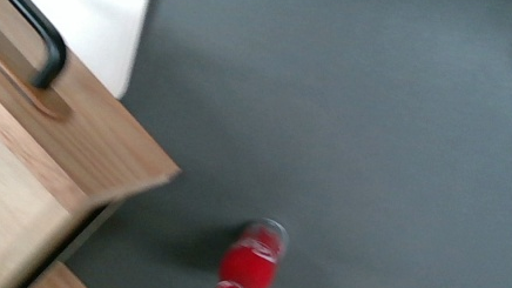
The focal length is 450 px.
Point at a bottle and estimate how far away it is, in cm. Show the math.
Location: (250, 262)
Opposite edges: (221, 260), (273, 280)
Size in pixels = √((273 − 221)² + (280 − 260)²) = 56 px
Physical size ≈ 5.5 cm
Distance from the camera = focal length × physical size / size in pixels = 450 × 5.5 / 56 = 44.2 cm
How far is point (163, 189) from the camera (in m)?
0.556
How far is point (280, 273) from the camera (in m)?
0.562
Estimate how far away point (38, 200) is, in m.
0.289
